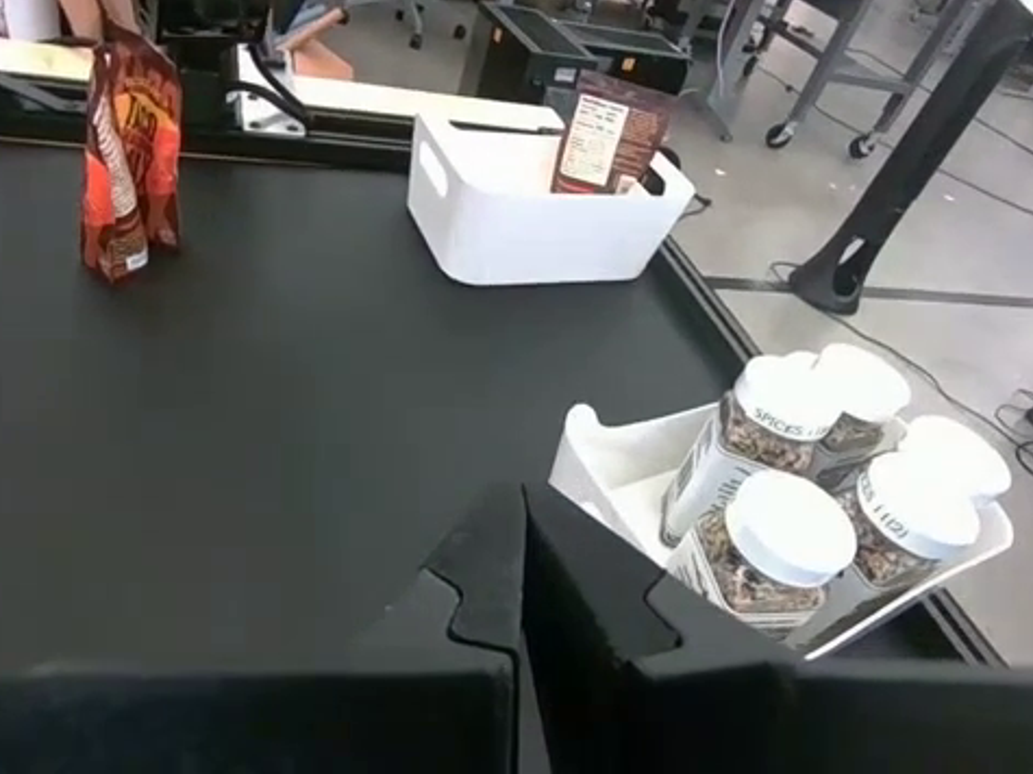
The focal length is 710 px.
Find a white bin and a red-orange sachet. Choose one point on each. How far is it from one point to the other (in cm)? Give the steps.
White bin: at (514, 233), depth ~ 49.9 cm
Red-orange sachet: at (133, 85), depth ~ 40.4 cm
Difference in the image plane ~ 23.6 cm
Depth difference = 49.9 - 40.4 = 9.5 cm
Total distance = sqrt(difference in the image plane**2 + depth difference**2) = sqrt(23.6**2 + 9.5**2) = 25.4 cm
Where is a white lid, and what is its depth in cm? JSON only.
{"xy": [790, 527], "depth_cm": 26.0}
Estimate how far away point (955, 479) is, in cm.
29.7
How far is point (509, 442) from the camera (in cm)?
41.6
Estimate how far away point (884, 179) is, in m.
2.08
